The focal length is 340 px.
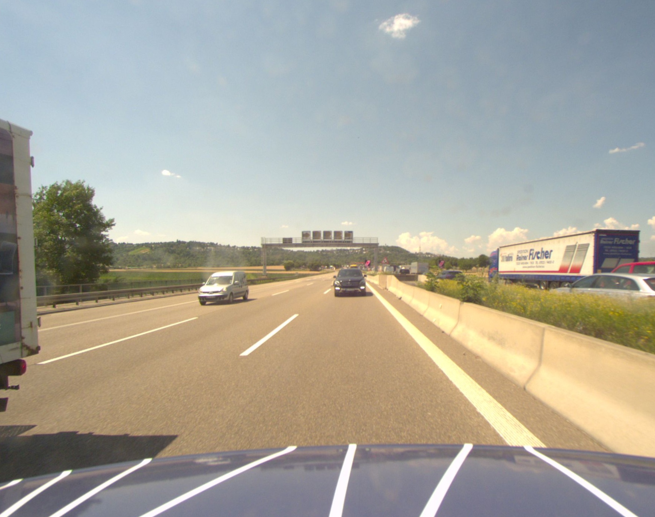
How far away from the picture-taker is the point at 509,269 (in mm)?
30048

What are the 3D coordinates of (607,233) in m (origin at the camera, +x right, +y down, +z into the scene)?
(15.87, -1.38, 18.22)

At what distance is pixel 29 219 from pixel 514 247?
32481 mm

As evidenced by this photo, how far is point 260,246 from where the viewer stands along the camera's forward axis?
6181cm

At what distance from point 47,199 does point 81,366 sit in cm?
449

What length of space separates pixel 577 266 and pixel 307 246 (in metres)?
46.3

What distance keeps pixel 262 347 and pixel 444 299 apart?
5413 mm

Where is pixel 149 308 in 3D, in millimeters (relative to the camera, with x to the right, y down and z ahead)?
(-8968, 2606, 18114)

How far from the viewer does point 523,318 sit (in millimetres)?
5895

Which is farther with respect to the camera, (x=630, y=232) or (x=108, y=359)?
(x=630, y=232)

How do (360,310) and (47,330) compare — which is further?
(360,310)

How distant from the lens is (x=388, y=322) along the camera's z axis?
10460 mm

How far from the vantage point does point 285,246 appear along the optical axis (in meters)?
62.3

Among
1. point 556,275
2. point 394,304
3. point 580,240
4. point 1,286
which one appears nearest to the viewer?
point 1,286

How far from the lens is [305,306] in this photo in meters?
16.4

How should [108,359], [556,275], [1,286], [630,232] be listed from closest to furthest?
[1,286] → [108,359] → [630,232] → [556,275]

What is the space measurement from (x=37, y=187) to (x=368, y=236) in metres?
58.1

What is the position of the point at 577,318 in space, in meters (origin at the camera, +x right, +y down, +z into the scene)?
(3.51, 0.84, 4.48)

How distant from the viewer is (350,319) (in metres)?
11.6

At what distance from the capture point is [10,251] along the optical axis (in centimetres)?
348

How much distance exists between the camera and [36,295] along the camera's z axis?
3672mm

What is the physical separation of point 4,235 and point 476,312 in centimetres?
661

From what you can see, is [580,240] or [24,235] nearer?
[24,235]
